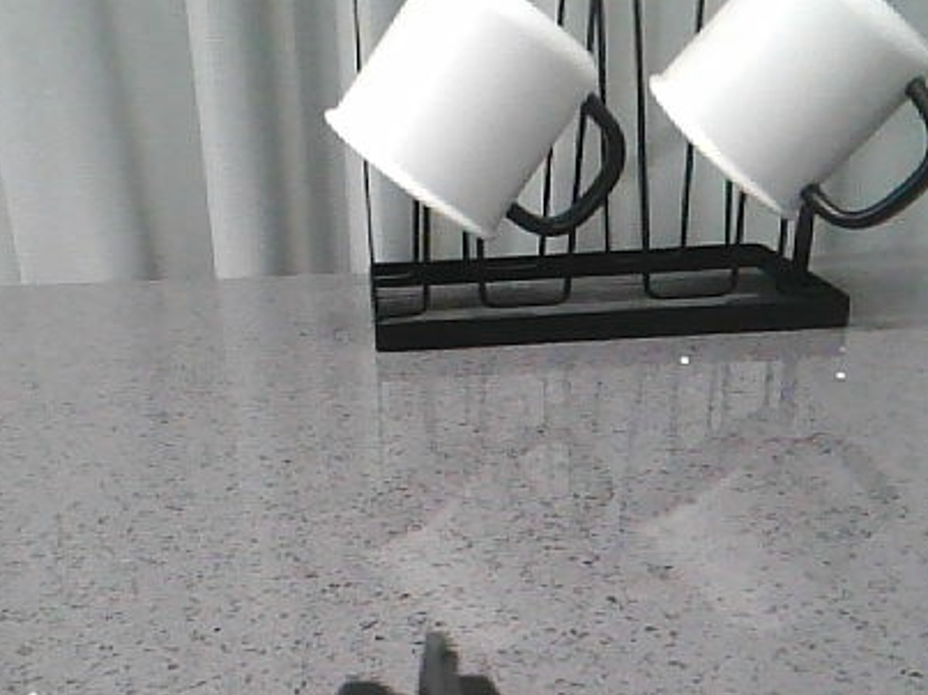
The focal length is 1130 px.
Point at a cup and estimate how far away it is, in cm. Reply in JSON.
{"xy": [470, 86], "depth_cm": 46.2}
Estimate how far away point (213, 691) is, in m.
0.282
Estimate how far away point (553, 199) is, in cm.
57.5
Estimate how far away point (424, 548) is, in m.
0.348
